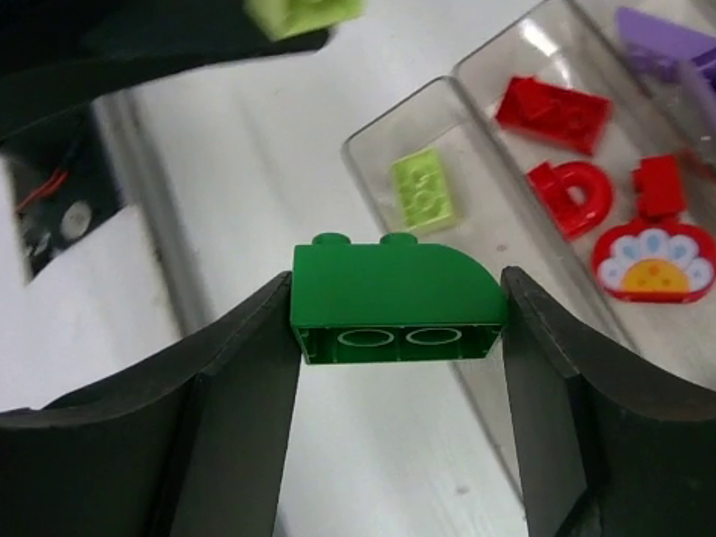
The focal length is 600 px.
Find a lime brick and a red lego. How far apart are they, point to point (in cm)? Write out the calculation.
Lime brick: at (420, 182), depth ≈ 38.5 cm
Red lego: at (562, 117), depth ≈ 36.0 cm
Difference in the image plane ≈ 9.4 cm
Depth difference = 38.5 − 36.0 = 2.5 cm
Total distance = √(difference in the image plane² + depth difference²) = √(9.4² + 2.5²) = 9.7 cm
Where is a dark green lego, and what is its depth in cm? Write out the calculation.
Pixel: (394, 300)
Edges: (291, 298), (504, 298)
Size in the image = 504 − 291 = 213 px
Actual size ≈ 4.6 cm
Distance = focal length × actual size / size in the image = 600 × 4.6 / 213 = 13.0 cm
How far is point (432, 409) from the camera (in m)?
0.364
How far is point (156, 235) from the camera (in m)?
0.474
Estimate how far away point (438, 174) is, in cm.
37.6
